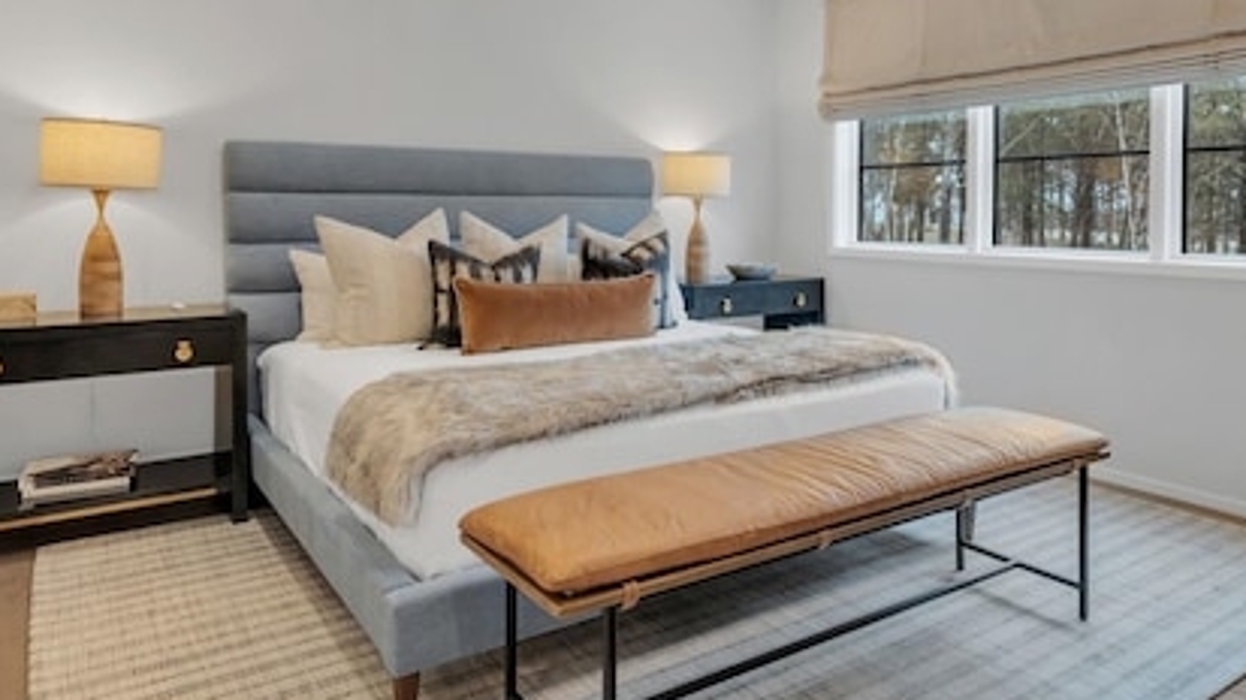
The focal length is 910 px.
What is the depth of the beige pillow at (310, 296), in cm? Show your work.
Endpoints: (308, 249), (319, 342)
Actual span ≈ 38.1 cm
Apparent span = sqrt((319 - 308)^2 + (342 - 249)^2) = 94 px
Distance = focal length * actual span / apparent span = 910 * 38.1 / 94 = 368.8 cm
